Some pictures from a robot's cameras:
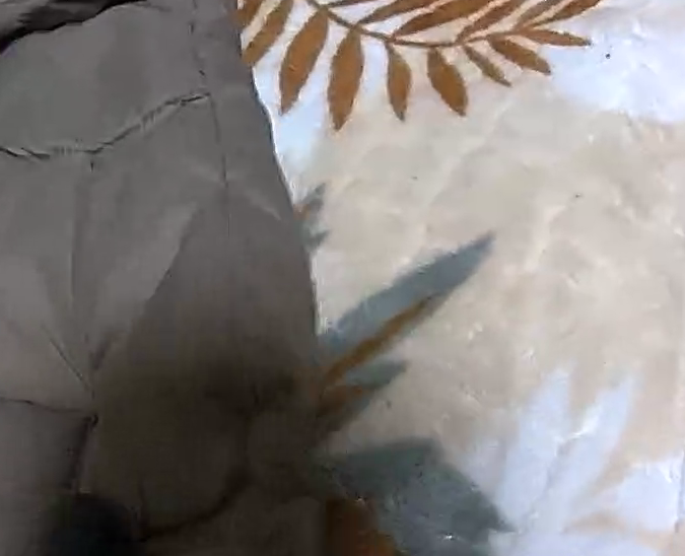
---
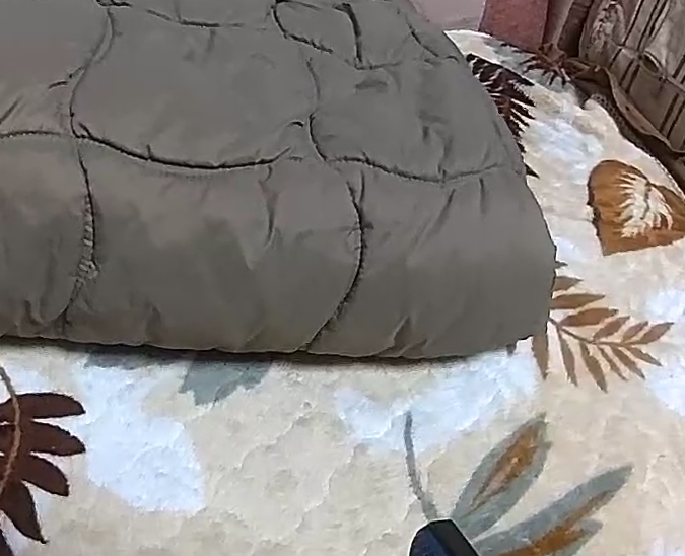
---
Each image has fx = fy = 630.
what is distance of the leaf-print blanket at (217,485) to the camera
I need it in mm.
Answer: Approx. 217 mm
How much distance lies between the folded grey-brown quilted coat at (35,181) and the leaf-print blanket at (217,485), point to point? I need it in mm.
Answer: Approx. 128 mm
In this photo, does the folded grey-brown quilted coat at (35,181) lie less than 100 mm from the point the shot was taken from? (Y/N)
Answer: N
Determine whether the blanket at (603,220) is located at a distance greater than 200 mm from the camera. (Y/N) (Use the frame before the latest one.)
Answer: N
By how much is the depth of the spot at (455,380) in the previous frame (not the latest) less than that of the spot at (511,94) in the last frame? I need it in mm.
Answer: 406 mm
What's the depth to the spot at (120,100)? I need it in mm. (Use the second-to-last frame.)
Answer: Approx. 159 mm
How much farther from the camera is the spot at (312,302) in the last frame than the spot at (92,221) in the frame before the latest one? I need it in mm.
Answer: 94 mm
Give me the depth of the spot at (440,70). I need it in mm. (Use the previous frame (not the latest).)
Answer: Approx. 197 mm
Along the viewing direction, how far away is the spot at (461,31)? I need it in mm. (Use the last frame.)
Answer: Approx. 649 mm
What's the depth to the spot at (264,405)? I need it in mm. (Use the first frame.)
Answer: Approx. 110 mm
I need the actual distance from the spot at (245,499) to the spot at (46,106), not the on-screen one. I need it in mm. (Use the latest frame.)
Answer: Approx. 162 mm
